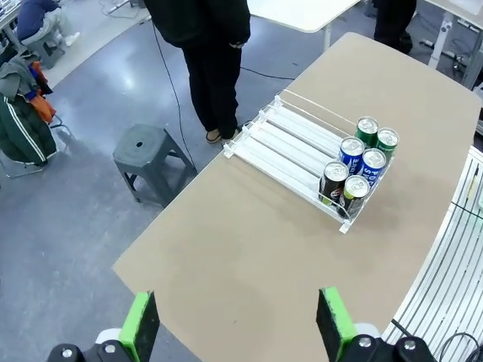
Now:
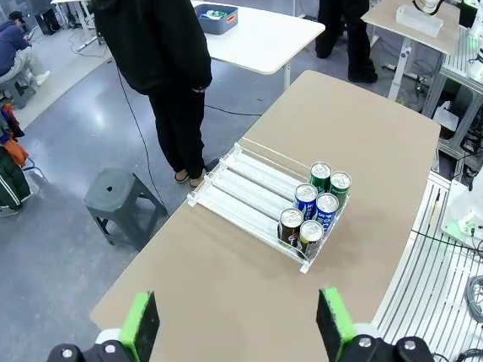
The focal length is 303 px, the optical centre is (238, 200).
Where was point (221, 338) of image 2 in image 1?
[252, 297]
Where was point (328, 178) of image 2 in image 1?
[375, 134]
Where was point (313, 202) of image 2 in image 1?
[360, 157]
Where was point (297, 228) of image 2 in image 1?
[342, 183]
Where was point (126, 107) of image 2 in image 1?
[160, 65]
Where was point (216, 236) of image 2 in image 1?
[252, 188]
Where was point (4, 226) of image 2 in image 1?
[28, 183]
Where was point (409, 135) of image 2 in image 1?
[451, 104]
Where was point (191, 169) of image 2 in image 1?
[224, 129]
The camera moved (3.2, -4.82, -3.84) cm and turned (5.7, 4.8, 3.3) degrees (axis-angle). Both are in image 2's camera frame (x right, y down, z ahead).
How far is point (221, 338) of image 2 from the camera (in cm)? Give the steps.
Same point in image 1: (252, 297)
Lens distortion: too large to triangulate
Depth by eye: about 65.2 cm
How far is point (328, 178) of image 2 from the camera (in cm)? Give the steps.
Same point in image 1: (375, 134)
Lens distortion: too large to triangulate
Depth by eye: about 69.7 cm
